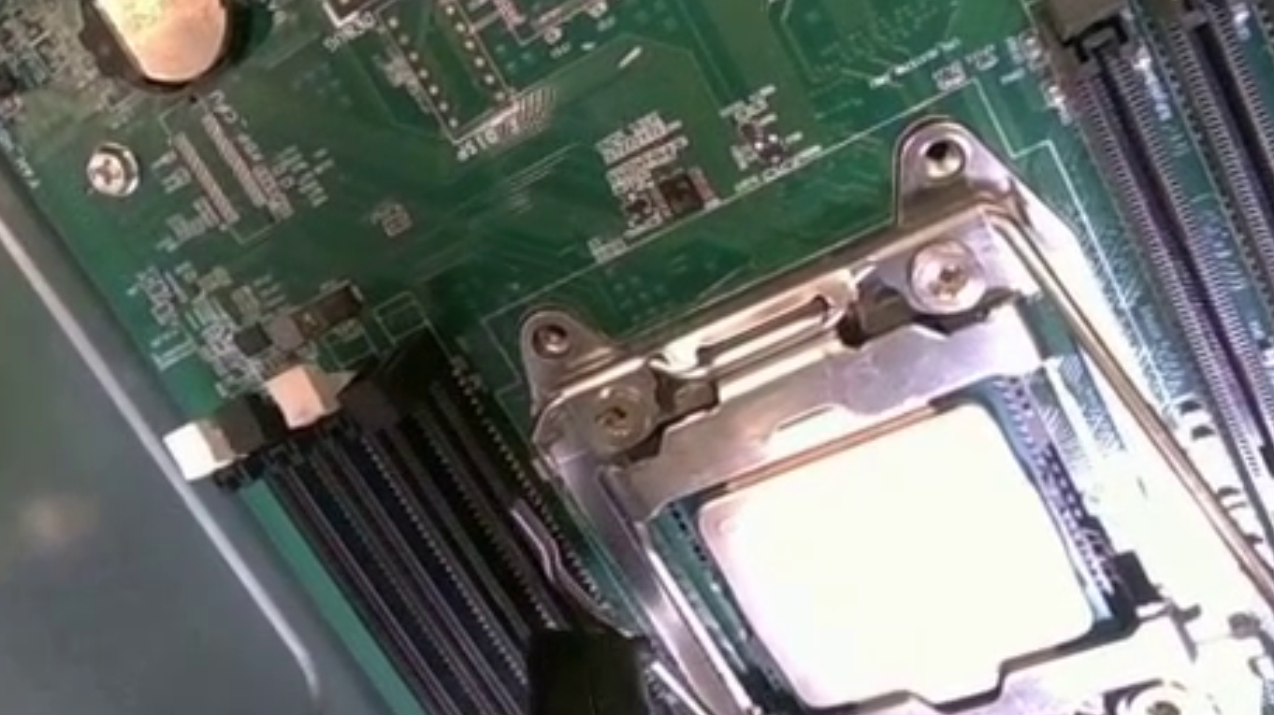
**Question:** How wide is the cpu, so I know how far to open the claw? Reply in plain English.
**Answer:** I'd estimate 4.3 cm.

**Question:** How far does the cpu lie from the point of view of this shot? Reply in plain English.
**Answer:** Somewhere near 14.9 cm.

